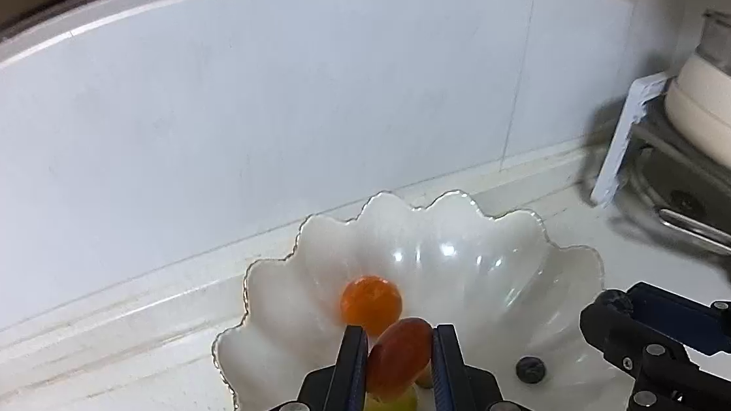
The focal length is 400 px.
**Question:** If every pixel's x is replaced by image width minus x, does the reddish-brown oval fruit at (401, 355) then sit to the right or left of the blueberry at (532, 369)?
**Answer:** Right

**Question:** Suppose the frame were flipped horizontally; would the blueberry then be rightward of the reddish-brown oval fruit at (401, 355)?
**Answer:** No

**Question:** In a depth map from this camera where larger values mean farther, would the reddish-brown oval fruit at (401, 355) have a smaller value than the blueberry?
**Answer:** Yes

